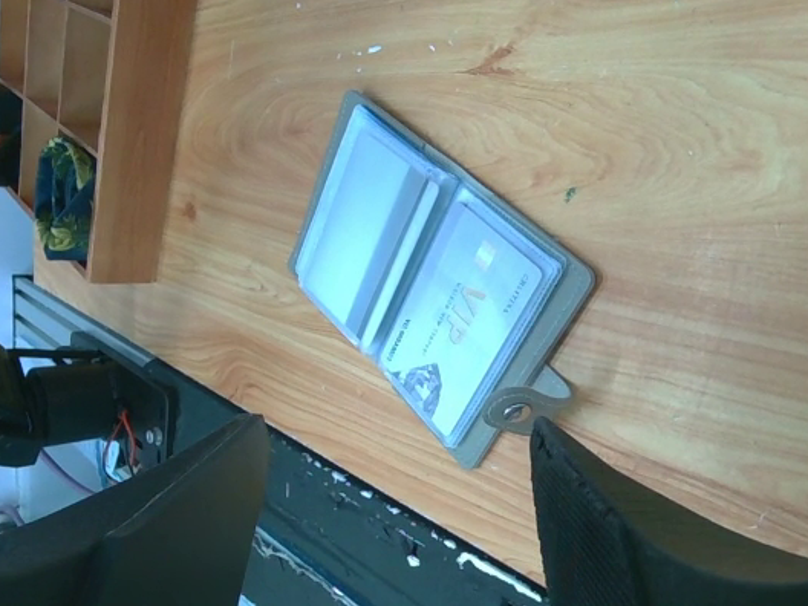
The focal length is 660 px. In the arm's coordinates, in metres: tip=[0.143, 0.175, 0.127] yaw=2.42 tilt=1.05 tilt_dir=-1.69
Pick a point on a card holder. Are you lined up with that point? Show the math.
Card holder: pixel (444, 283)
Where the gripper would land if lowered vertically: (634, 382)
Offset right in the image ≈ -0.081 m
Offset up in the image ≈ 0.036 m
Image right, in the arm's axes = (cos(yaw), sin(yaw)) = (cos(2.42), sin(2.42)) = (-0.751, 0.661)
Image up, in the arm's axes = (-sin(yaw), cos(yaw)) = (-0.661, -0.751)
Move = offset right × image right + offset up × image up = -0.081 × (-0.751, 0.661) + 0.036 × (-0.661, -0.751) = (0.037, -0.081) m
Goal = tip + move = (0.143, 0.175) + (0.037, -0.081) = (0.180, 0.094) m
Distance to move = √(0.037² + (-0.081)²) = 0.089 m
Lined up (within 0.02 m)? 0.089 ≥ 0.02, so no
